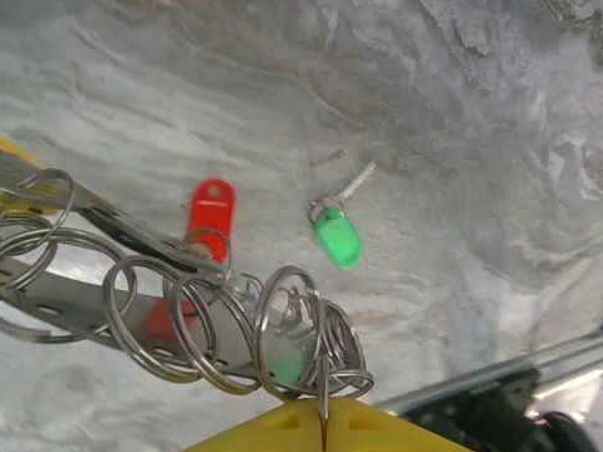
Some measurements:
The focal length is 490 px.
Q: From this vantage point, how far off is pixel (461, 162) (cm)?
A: 34 centimeters
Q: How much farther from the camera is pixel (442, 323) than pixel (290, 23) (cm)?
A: 16 centimeters
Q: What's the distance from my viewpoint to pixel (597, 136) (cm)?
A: 43 centimeters
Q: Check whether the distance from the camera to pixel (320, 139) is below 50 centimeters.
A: yes
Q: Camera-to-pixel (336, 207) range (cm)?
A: 29 centimeters
